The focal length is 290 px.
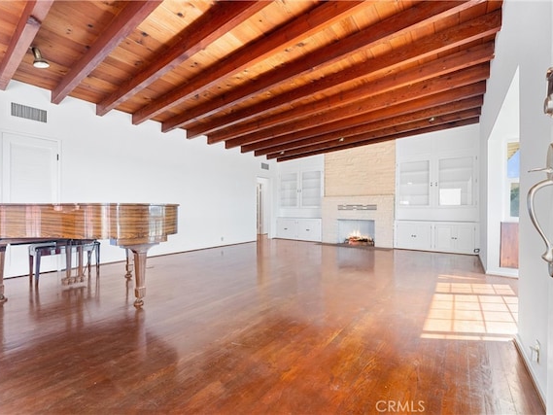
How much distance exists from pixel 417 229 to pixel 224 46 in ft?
19.7

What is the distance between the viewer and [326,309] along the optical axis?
2.94m

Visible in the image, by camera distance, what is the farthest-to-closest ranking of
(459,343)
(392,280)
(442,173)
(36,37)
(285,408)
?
(442,173), (392,280), (36,37), (459,343), (285,408)

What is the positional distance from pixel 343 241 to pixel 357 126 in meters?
3.37

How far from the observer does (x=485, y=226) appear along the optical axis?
4.97 meters

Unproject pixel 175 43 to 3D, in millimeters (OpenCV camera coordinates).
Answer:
(-1170, -1897, 3256)

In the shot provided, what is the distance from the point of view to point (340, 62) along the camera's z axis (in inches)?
152

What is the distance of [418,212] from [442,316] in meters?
4.87

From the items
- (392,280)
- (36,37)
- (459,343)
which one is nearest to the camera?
(459,343)

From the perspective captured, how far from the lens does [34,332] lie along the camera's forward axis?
2324 mm

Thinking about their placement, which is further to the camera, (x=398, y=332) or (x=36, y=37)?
(x=36, y=37)

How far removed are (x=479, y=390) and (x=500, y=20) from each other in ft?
11.0

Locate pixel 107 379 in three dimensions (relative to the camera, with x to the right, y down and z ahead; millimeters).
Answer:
(-1047, 1064, 1730)

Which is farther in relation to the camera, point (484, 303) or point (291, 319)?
point (484, 303)

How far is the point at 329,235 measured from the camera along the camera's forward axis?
830cm

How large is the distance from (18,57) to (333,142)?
6.36 meters

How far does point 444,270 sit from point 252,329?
3.80 m

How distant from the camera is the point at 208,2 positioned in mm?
2675

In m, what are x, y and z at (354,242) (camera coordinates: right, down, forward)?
(2.18, 0.98, 8.10)

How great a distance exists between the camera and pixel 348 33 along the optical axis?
3.20 metres

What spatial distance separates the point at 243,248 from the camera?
7245 mm

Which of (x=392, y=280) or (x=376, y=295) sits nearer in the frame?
(x=376, y=295)

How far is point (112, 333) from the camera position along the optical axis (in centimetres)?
234
